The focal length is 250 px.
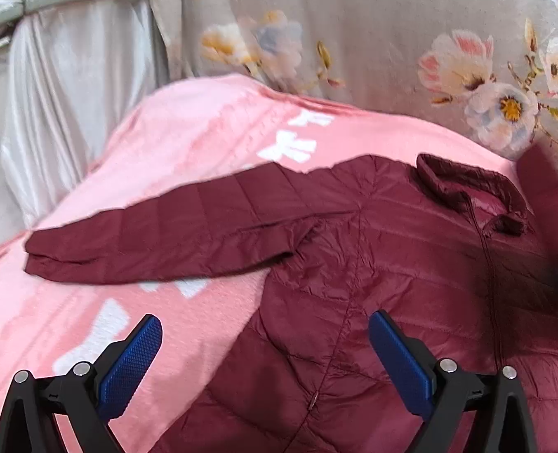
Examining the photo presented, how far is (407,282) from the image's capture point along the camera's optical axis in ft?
0.750

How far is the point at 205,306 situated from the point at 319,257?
4.86 inches

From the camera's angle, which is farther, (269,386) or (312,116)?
(312,116)

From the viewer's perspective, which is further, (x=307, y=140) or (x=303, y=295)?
(x=307, y=140)

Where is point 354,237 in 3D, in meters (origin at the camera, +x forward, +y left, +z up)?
(0.277, -0.085, -0.012)

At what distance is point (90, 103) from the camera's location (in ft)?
1.319

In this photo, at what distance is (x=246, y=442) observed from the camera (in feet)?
0.415

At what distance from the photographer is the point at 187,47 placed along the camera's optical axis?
20.92 inches

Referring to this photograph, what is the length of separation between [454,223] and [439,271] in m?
0.104

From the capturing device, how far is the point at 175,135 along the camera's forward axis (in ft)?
1.564

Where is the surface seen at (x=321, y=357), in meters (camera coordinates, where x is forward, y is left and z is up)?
(0.180, -0.035, -0.103)

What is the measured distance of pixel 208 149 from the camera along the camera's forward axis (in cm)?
46.0

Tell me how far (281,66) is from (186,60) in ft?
0.895

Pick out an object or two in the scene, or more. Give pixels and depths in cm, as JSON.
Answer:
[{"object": "jacket", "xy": [366, 301], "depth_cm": 21.8}]

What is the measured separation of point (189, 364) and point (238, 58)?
680 mm

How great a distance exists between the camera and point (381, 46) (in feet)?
1.345

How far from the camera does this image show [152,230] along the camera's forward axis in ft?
0.966
